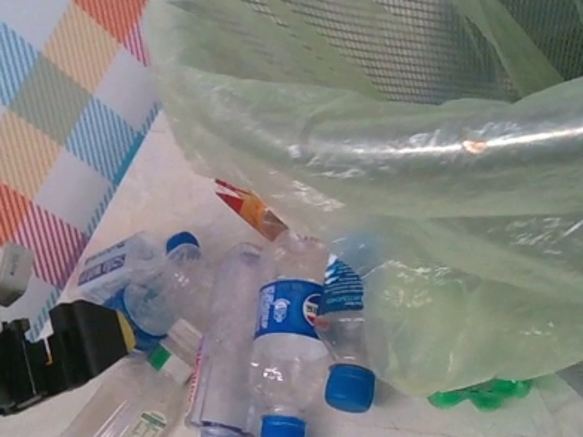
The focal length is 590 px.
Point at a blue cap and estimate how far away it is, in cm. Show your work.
Pixel: (351, 384)
Edges: (326, 386), (373, 390)
Apparent span = √((373 - 326)² + (390 - 386)²) = 47 px
Actual span ≈ 3.0 cm
Depth = focal length · actual span / apparent span = 590 · 3.0 / 47 = 37.7 cm
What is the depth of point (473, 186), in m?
0.08
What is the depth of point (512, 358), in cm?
12.5
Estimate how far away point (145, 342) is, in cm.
56.4
